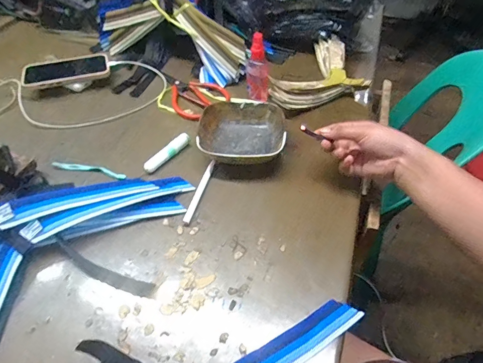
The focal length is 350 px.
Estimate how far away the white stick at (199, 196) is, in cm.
47.5
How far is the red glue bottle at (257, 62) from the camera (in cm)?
59.4
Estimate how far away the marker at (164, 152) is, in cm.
52.8
